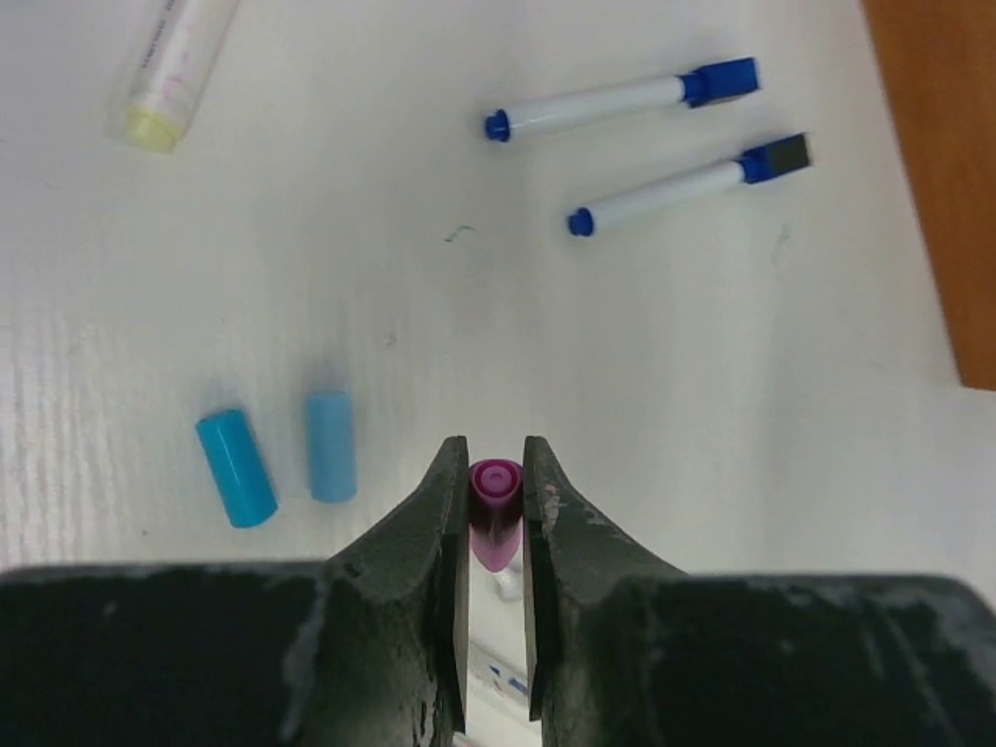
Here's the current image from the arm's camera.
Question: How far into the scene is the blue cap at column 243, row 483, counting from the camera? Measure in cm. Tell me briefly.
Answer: I'd estimate 15.8 cm.

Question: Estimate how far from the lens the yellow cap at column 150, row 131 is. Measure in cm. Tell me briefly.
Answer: The depth is 14.3 cm.

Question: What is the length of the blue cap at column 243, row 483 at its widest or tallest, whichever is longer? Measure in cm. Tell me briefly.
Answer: Probably 3.1 cm.

